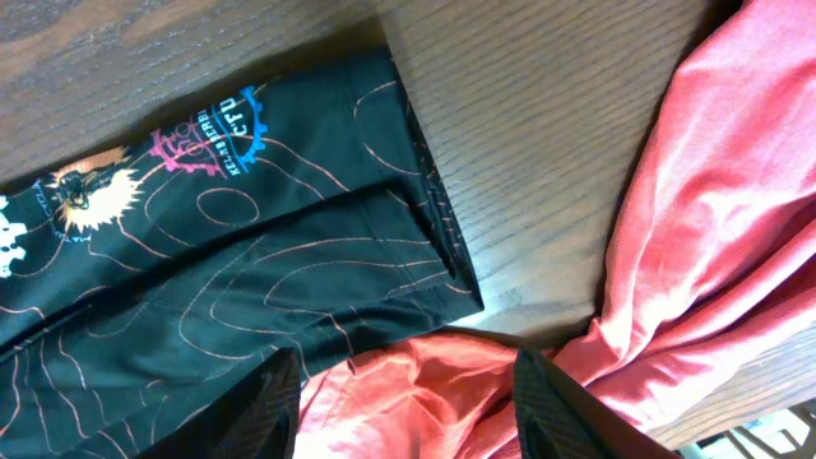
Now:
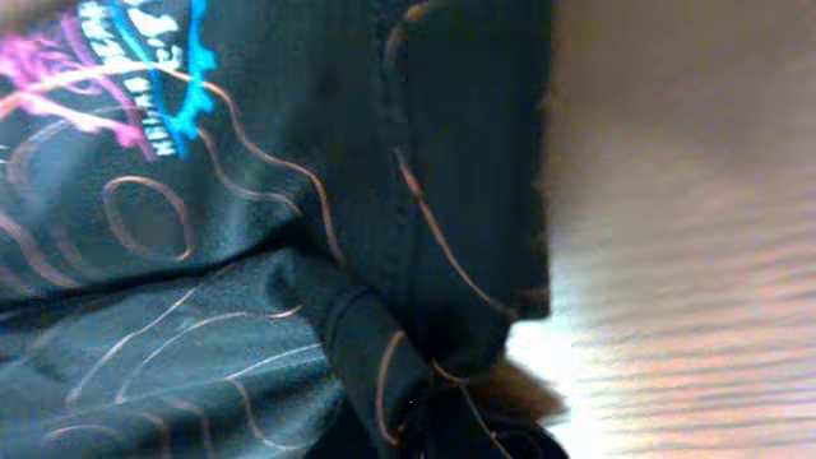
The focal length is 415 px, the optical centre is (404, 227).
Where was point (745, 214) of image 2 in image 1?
[483, 93]
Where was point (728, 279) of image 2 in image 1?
[489, 125]
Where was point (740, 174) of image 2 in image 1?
[474, 75]
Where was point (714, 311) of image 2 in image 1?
[490, 142]
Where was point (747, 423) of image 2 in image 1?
[526, 196]
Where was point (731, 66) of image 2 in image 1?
[452, 31]
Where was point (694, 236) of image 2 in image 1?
[467, 108]
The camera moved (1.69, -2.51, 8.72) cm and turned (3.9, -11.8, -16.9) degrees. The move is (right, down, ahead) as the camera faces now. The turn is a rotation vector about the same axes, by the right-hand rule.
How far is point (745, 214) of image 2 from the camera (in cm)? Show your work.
Match in image 1: (483, 93)
Lens distortion: small
Corrected for the turn = (483, 93) rotated by (-3.9, 11.8, 16.9) degrees = (607, 158)
Shift in x = 607 − 745 = -138 px
Pixels from centre = 607 − 404 = 203 px
Depth = (focal length × move right − pixels from centre × move ahead) / shift = (415 × 1.69 − 203 × 8.72) / (-138) = (701.35 − 1770.16) / (-138) = -1068.81 / (-138) = 7.7 cm
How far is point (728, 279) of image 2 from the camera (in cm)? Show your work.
Match in image 1: (489, 125)
Lens distortion: small
Corrected for the turn = (489, 125) rotated by (-3.9, 11.8, 16.9) degrees = (605, 192)
Shift in x = 605 − 728 = -123 px
Pixels from centre = 605 − 404 = 201 px
Depth = (focal length × move right − pixels from centre × move ahead) / shift = (415 × 1.69 − 201 × 8.72) / (-123) = (701.35 − 1752.72) / (-123) = -1051.37 / (-123) = 8.5 cm
